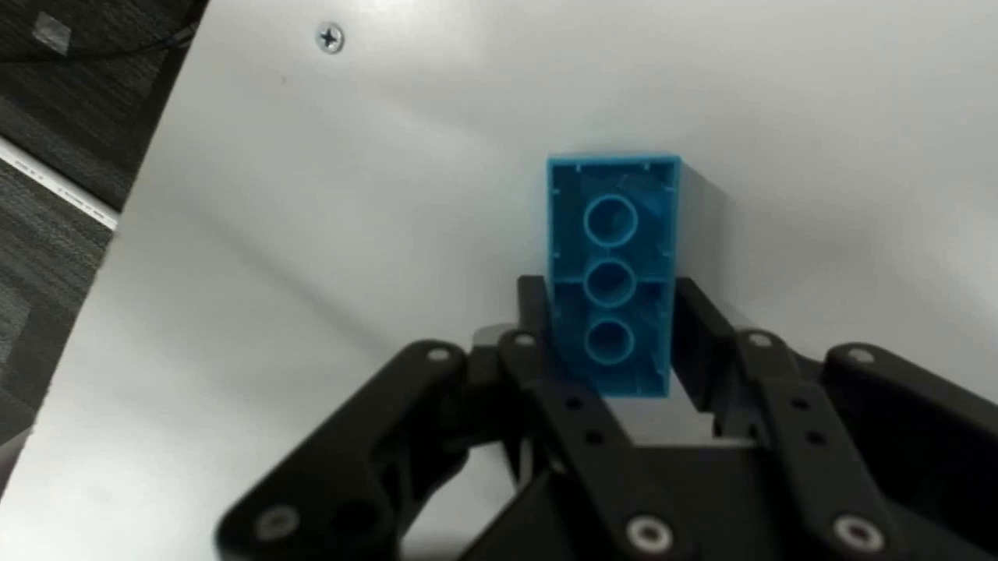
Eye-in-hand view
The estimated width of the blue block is three centimetres.
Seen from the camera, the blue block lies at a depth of fourteen centimetres.
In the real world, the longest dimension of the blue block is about six centimetres.
